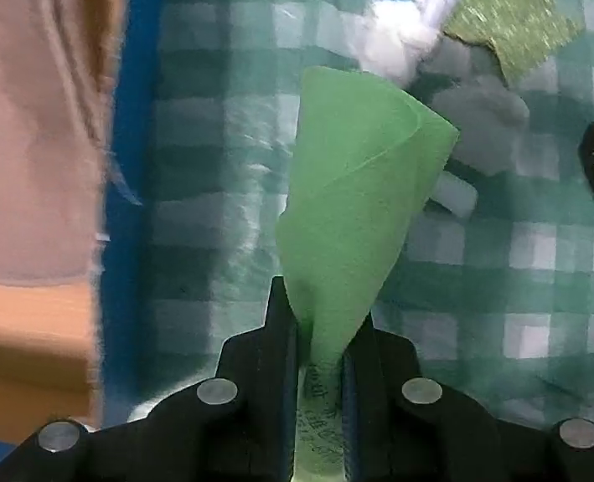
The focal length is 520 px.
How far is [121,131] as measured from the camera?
193 mm

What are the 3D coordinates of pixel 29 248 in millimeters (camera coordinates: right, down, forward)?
(-141, 8, 247)

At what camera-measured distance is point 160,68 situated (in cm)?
27.7

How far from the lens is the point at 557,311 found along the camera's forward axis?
12.26 inches

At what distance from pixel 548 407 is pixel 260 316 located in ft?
0.675

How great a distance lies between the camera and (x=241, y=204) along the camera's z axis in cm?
28.3

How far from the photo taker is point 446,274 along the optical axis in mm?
300

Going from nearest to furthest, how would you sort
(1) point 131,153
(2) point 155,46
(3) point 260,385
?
1. (3) point 260,385
2. (1) point 131,153
3. (2) point 155,46

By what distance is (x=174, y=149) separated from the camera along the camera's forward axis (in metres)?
0.278

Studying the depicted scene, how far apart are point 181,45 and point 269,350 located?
0.234 metres

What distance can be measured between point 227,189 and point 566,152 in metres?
0.226

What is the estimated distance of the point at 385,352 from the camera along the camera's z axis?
9.8 centimetres

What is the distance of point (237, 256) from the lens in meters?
0.283

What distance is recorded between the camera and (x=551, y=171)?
31.1 cm

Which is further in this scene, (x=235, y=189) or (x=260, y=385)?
(x=235, y=189)

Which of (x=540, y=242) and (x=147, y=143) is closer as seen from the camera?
(x=147, y=143)

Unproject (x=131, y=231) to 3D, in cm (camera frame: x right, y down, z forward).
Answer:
(-7.8, -0.3, 23.5)

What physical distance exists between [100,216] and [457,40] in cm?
24.5

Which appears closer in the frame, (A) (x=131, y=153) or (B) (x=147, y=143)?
(A) (x=131, y=153)

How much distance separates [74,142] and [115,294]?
87 mm

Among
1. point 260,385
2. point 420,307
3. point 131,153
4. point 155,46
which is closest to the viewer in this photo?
point 260,385

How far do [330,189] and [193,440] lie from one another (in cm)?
5.1

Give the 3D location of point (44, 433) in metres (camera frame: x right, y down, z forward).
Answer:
(-0.040, 0.032, 0.072)
